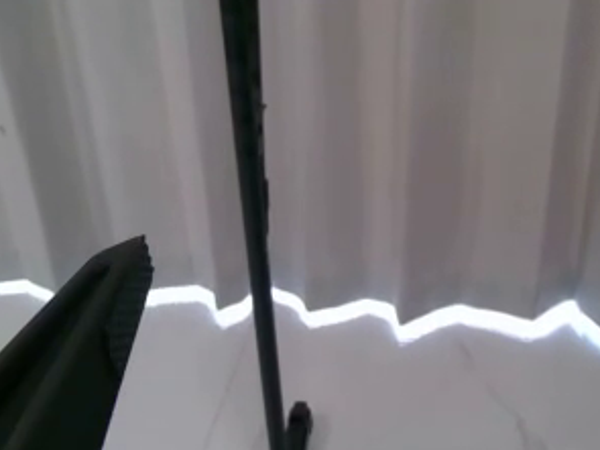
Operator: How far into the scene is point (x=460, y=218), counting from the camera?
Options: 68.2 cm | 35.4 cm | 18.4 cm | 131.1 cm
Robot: 131.1 cm
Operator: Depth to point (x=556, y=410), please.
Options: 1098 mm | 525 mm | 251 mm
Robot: 1098 mm
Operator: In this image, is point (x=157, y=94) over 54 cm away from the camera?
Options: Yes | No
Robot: Yes
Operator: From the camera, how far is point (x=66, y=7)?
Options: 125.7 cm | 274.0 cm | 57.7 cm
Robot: 125.7 cm
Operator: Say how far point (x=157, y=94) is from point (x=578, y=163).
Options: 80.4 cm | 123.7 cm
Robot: 80.4 cm
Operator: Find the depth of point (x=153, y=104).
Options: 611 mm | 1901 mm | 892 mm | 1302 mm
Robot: 1302 mm
